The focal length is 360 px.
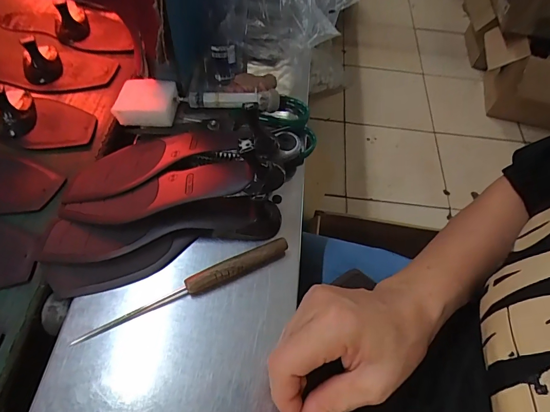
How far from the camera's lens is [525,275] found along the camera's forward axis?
20.9cm

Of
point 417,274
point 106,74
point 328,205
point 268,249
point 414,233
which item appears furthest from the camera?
point 328,205

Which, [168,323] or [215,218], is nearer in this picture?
[168,323]

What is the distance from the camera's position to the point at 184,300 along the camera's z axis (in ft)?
1.07

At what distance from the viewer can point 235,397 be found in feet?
0.94

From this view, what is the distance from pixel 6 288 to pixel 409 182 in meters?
1.59

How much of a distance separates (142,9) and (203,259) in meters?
0.25

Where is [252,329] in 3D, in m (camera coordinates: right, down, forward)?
(-0.020, 0.107, 0.317)

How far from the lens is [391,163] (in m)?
1.63

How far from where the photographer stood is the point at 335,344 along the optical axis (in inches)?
8.44

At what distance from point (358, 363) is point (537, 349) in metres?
0.09

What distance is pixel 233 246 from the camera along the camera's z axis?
36.9 centimetres

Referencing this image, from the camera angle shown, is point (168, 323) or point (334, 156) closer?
point (168, 323)

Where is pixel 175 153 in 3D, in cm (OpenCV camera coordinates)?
(-10.4, -5.4, 37.9)

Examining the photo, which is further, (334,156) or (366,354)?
(334,156)

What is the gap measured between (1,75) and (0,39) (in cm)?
7.6

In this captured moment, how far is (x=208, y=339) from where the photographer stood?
12.16 inches

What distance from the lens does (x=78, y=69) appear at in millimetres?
503

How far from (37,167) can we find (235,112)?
23.2 cm

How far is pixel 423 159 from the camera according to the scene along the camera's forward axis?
1.66m

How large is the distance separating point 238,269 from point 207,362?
0.08 metres

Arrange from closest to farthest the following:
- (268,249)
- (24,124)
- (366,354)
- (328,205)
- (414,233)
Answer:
(366,354) < (268,249) < (24,124) < (414,233) < (328,205)

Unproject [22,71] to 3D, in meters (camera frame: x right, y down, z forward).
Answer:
(-0.343, -0.183, 0.496)
